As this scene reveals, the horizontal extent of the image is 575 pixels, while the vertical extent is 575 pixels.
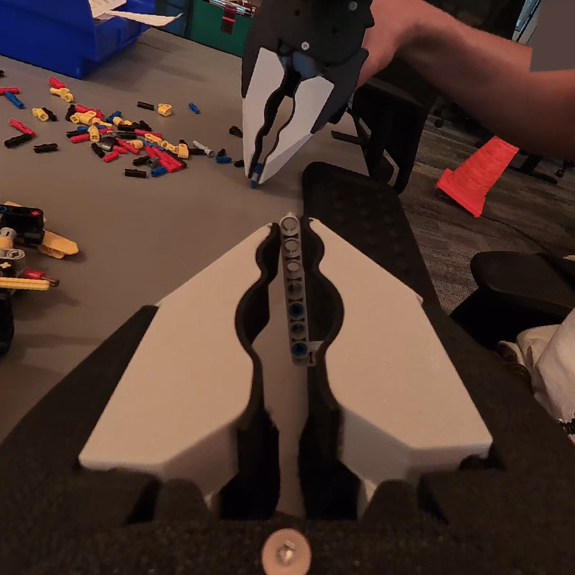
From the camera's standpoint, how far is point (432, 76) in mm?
391

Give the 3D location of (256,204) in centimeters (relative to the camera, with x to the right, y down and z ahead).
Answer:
(-2.6, -7.3, 35.7)

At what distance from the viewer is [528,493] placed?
0.061 metres

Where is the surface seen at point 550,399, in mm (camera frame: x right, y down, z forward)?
(189, 78, 303)

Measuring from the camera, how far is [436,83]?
15.59 inches

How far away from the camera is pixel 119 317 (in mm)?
232

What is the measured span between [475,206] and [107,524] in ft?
8.002

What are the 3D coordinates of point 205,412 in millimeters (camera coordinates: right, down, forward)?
(-14, 21, 73)

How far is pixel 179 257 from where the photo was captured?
0.280m

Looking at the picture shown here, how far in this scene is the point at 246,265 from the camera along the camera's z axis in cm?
10.8

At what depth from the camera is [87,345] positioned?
0.214 metres

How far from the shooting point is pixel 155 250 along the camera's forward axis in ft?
0.911

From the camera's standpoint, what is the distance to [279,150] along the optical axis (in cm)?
34.0
